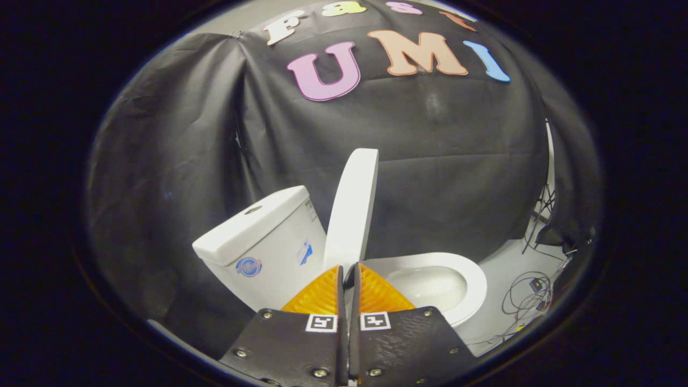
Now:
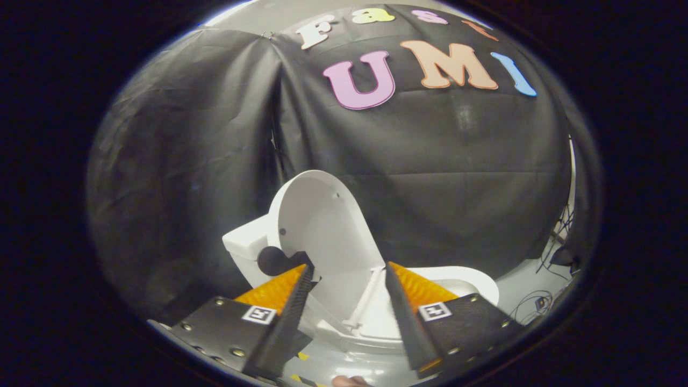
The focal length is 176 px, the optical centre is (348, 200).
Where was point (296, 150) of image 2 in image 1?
[262, 147]
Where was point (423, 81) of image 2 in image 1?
[390, 69]
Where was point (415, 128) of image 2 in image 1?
[381, 116]
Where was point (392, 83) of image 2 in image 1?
[357, 72]
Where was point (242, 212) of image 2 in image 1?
[210, 216]
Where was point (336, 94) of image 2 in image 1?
[300, 86]
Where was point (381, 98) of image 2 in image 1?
[346, 88]
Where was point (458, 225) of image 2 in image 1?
[433, 210]
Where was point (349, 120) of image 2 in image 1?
[314, 112]
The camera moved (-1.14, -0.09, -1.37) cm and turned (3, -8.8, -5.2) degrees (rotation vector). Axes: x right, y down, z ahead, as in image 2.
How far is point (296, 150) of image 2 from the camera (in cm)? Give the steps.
Same point in image 1: (262, 147)
Lens distortion: too large to triangulate
Depth by eye ≈ 71.0 cm
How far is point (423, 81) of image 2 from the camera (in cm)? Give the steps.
Same point in image 1: (390, 69)
Lens distortion: too large to triangulate
Depth by eye ≈ 49.7 cm
